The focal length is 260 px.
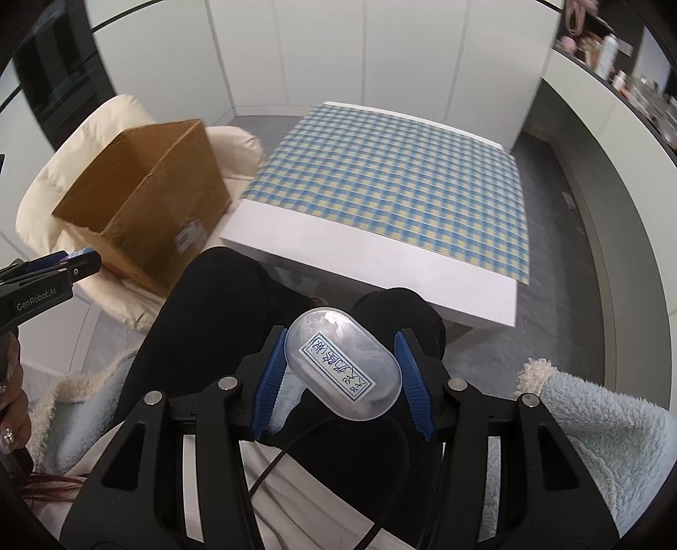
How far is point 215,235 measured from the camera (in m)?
0.525

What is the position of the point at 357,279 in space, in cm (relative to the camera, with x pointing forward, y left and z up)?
(42.1, -2.7, -1.0)

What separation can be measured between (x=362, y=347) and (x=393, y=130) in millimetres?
657

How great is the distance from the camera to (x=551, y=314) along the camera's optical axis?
33.79 inches

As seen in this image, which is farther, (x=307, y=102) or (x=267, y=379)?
(x=307, y=102)

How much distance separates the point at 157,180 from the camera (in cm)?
32.3

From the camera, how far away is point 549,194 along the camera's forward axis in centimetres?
117.9

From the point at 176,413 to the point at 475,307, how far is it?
435mm

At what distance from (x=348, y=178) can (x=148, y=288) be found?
0.462 meters

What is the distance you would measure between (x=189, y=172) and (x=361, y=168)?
0.351 metres

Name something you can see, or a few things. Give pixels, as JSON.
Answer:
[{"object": "chair", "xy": [55, 169]}, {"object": "knees", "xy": [254, 305]}, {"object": "clear oval plastic case", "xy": [345, 364]}]

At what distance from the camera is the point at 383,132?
1.986ft

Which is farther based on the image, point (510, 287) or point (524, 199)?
point (524, 199)

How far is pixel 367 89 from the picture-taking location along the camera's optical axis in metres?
1.179

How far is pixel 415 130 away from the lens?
61.4 centimetres

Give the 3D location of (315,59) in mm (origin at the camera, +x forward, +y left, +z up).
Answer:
(1062, 137, 1149)

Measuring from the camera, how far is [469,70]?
897 millimetres

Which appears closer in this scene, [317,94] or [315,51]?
[315,51]
